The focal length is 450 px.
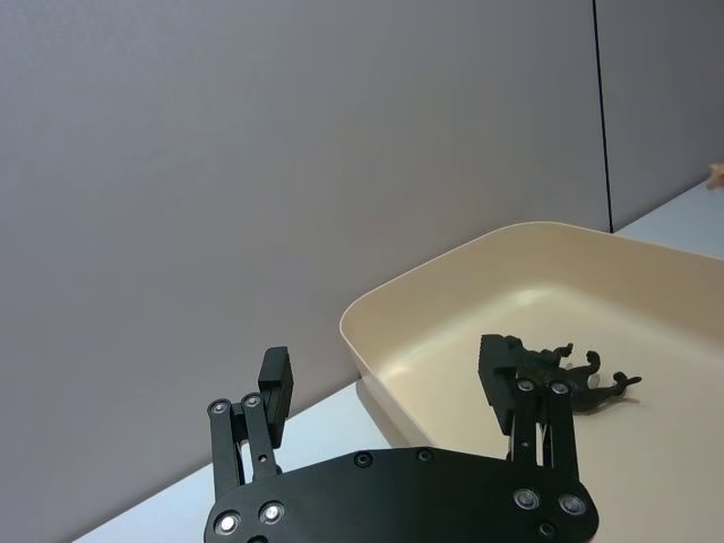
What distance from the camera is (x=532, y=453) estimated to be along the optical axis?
13.5 centimetres

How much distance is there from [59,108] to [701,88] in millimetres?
705

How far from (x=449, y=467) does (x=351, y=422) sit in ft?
0.93

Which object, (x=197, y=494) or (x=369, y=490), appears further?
(x=197, y=494)

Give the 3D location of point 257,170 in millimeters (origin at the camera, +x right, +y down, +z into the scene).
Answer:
(-79, -78, 338)

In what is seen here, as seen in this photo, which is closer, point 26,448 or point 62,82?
point 62,82

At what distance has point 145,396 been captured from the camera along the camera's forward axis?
1.145ft

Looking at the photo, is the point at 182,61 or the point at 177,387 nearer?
the point at 182,61

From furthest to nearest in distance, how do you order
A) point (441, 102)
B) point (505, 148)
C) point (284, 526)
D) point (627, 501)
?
point (505, 148) > point (441, 102) > point (627, 501) > point (284, 526)

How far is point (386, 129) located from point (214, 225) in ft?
0.53

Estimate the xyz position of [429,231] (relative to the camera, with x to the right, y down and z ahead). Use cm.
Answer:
(6.6, -4.1, 43.0)

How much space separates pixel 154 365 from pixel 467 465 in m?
0.30

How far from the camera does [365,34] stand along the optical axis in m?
0.34

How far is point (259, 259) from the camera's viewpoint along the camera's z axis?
36.0cm

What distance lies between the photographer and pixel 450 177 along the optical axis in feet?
1.39

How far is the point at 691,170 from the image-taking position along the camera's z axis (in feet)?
2.00

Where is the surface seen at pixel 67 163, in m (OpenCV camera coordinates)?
(-0.189, -0.071, 0.283)

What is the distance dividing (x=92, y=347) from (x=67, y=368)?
0.070ft

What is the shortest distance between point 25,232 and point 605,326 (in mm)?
457

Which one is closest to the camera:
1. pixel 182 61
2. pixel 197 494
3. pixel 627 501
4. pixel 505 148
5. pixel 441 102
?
pixel 627 501

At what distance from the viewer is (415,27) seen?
35.9cm

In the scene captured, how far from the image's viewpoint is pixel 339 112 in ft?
1.16

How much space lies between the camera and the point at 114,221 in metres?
0.30
